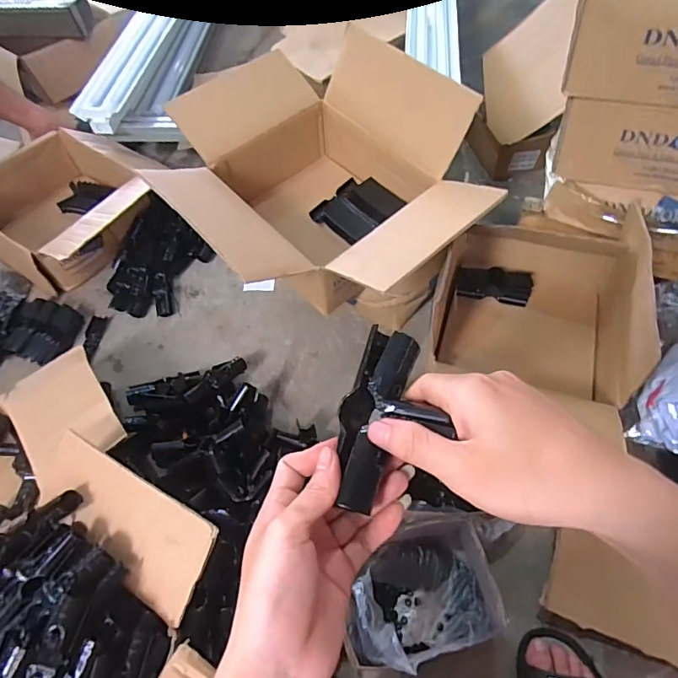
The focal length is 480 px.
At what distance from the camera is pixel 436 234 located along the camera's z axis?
2.207 ft

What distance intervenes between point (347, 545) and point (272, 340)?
0.65 metres

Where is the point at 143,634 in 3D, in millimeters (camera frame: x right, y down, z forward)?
(-229, 347, 562)

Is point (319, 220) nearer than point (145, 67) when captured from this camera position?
Yes

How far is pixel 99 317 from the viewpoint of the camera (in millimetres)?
1012

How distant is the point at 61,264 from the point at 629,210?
106.7 cm

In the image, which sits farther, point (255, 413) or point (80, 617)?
point (255, 413)

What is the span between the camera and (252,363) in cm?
93.0

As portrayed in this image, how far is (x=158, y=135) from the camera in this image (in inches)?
48.35

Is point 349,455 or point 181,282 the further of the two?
point 181,282

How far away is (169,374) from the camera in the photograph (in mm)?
937

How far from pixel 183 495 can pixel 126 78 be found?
97.0 cm

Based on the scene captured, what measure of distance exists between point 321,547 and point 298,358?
61.8 centimetres

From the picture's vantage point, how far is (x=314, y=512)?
29.0cm

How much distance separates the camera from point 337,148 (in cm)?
97.6

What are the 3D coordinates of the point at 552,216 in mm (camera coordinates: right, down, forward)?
(379, -218, 850)

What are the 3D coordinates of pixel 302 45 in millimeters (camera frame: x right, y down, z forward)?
(-100, -798, 1306)

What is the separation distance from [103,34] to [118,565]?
1554 millimetres

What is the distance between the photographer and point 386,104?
32.15 inches

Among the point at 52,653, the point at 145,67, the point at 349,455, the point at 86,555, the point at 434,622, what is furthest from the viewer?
the point at 145,67

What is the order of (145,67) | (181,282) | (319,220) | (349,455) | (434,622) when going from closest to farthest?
(349,455) → (434,622) → (319,220) → (181,282) → (145,67)

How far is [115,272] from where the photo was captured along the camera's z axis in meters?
1.04

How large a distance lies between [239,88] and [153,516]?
2.339ft
